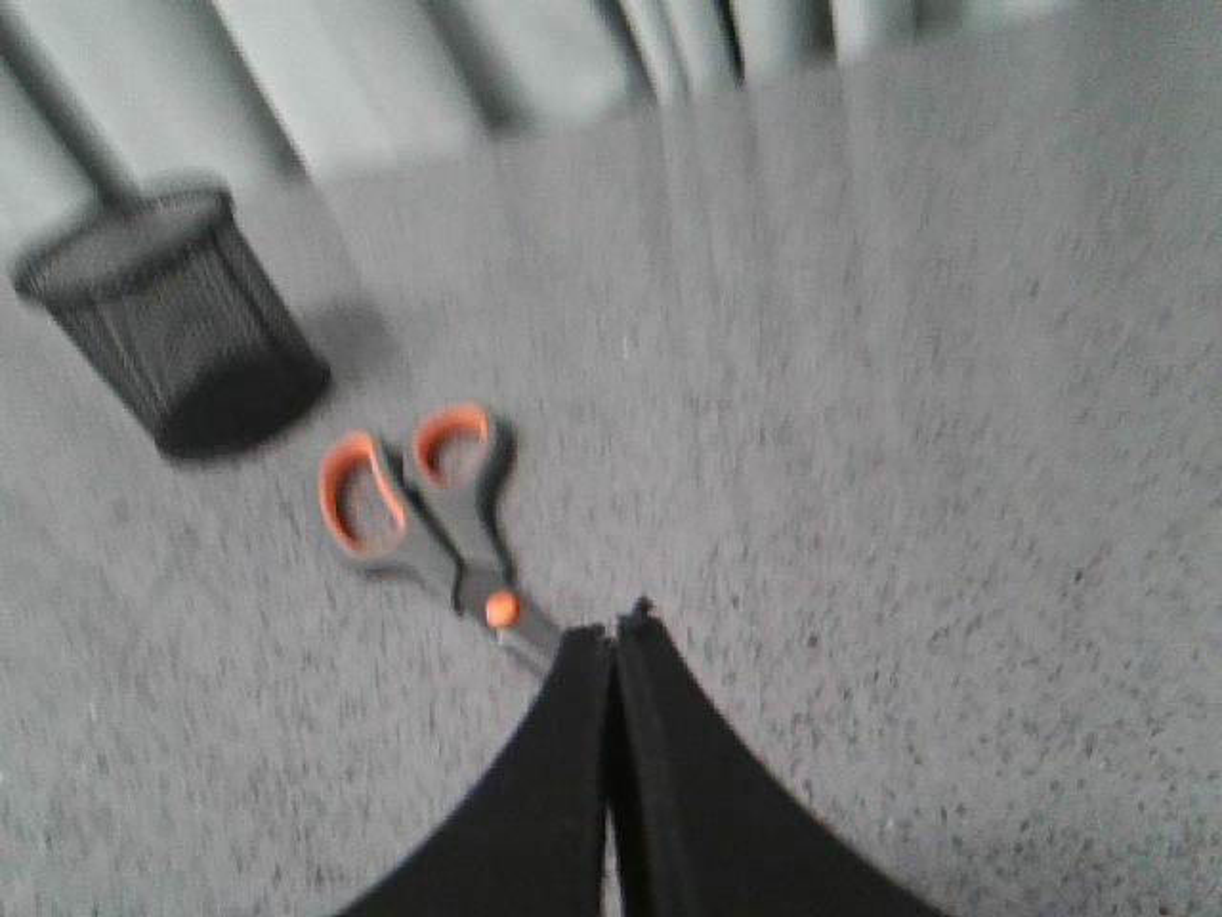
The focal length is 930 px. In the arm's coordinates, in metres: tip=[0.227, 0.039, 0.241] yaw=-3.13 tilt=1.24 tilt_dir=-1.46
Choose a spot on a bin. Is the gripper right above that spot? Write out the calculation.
Bin: at (174, 321)
Spot straight below the gripper: below the image
Error right in the image ~ -0.197 m
Error up in the image ~ 0.252 m
Image right, in the arm's axes = (cos(yaw), sin(yaw)) = (cos(-3.13), sin(-3.13)) = (-1.000, -0.012)
Image up, in the arm's axes = (-sin(yaw), cos(yaw)) = (0.012, -1.000)
Move = error right * image right + error up * image up = -0.197 * (-1.000, -0.012) + 0.252 * (0.012, -1.000) = (0.200, -0.250) m
New position = tip + move = (0.227, 0.039) + (0.200, -0.250) = (0.427, -0.211) m
Length of the move = sqrt(0.200**2 + (-0.250)**2) = 0.320 m
Lined up (within 0.02 m)? 0.320 >= 0.02, so no
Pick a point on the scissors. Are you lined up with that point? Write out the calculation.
Scissors: at (428, 512)
Spot straight below the gripper: below the image
Error right in the image ~ -0.103 m
Error up in the image ~ 0.170 m
Image right, in the arm's axes = (cos(yaw), sin(yaw)) = (cos(-3.13), sin(-3.13)) = (-1.000, -0.012)
Image up, in the arm's axes = (-sin(yaw), cos(yaw)) = (0.012, -1.000)
Move = error right * image right + error up * image up = -0.103 * (-1.000, -0.012) + 0.170 * (0.012, -1.000) = (0.105, -0.169) m
New position = tip + move = (0.227, 0.039) + (0.105, -0.169) = (0.332, -0.130) m
Length of the move = sqrt(0.105**2 + (-0.169)**2) = 0.199 m
Lined up (within 0.02 m)? 0.199 >= 0.02, so no
